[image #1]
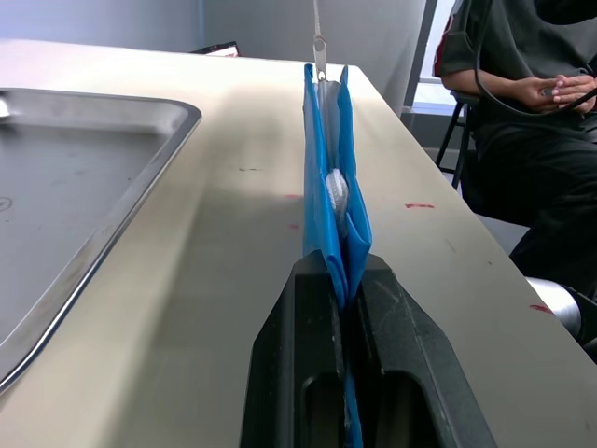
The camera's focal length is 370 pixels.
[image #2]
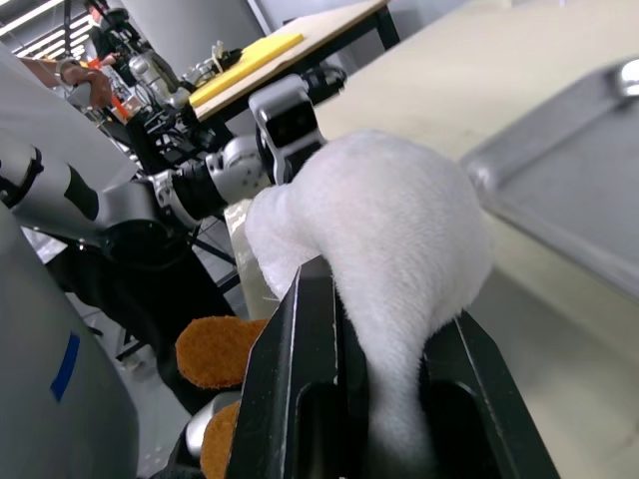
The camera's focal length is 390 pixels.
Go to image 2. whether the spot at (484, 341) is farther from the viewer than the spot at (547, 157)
No

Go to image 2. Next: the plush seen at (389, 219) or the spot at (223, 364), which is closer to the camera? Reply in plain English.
The plush seen at (389, 219) is closer.

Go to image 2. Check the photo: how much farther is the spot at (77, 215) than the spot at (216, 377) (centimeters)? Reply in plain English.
Just about 25.7 cm.

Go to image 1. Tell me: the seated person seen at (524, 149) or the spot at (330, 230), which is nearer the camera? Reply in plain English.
Should be the spot at (330, 230).

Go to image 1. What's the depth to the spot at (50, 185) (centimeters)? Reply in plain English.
About 24.0 cm.

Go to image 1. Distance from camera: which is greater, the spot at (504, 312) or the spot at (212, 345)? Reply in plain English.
The spot at (504, 312) lies farther out.

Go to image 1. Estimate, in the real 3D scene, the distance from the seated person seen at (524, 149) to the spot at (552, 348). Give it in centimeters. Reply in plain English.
Just about 89.6 cm.

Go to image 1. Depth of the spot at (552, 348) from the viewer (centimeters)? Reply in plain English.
15.3 cm or so.

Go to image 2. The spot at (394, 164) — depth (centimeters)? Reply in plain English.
It's 6.9 cm away.

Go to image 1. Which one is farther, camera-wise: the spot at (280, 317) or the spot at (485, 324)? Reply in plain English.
The farther one is the spot at (485, 324).

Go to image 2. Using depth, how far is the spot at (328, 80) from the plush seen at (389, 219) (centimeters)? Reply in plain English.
28.8 cm or so.

